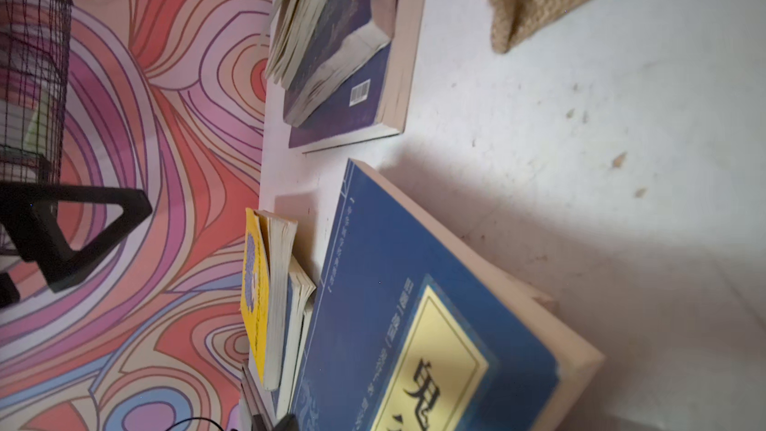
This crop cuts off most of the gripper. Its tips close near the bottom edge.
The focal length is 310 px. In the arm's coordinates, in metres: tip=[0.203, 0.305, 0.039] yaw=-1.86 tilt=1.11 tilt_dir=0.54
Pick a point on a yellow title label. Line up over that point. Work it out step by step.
Yellow title label: pixel (442, 364)
Going straight down, the gripper lands at: (412, 429)
Error right in the picture: about 0.015 m
Error up in the picture: about 0.019 m
Picture right, in the arm's axes = (cos(yaw), sin(yaw)) = (cos(-1.86), sin(-1.86)) = (-0.285, -0.958)
Picture up, in the arm's axes = (-sin(yaw), cos(yaw)) = (0.958, -0.285)
Move = error right * picture right + error up * picture up = 0.015 * (-0.285, -0.958) + 0.019 * (0.958, -0.285) = (0.014, -0.020) m
Goal = tip + move = (0.203, 0.305) + (0.014, -0.020) = (0.217, 0.285) m
Length of the move = sqrt(0.014^2 + (-0.020)^2) = 0.024 m
Lined up to begin with (within 0.02 m)? 0.024 >= 0.02, so no
